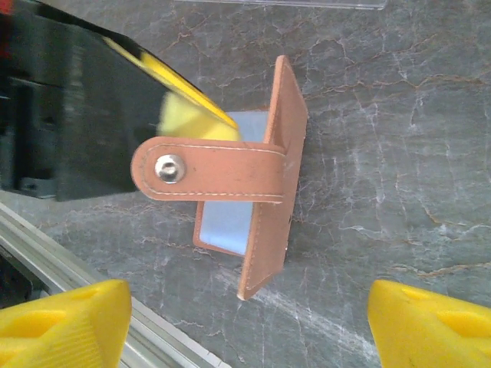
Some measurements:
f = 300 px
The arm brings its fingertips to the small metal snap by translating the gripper 0.025m left, 0.036m up and 0.016m forward.
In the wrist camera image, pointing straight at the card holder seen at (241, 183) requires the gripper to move up.
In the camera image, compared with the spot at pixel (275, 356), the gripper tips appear higher.
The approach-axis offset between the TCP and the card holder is 0.023m.
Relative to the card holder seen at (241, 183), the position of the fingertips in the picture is lower.
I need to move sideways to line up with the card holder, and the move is 0.003m left.
